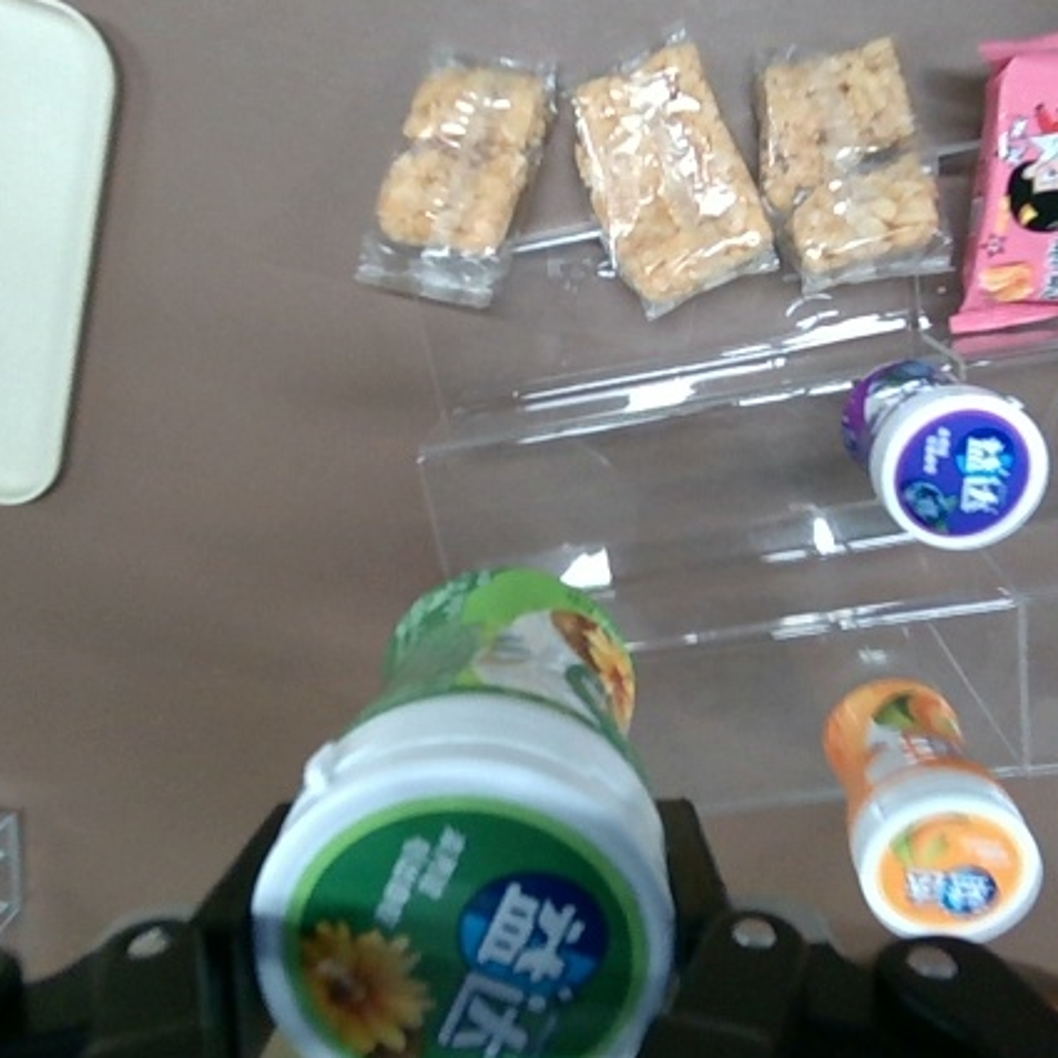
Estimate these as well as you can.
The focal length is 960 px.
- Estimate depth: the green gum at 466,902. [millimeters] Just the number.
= 118
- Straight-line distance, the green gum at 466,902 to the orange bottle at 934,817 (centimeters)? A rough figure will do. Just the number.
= 22
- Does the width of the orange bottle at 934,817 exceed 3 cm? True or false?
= true
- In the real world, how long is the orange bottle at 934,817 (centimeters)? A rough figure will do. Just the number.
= 10
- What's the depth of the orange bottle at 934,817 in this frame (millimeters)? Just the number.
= 293
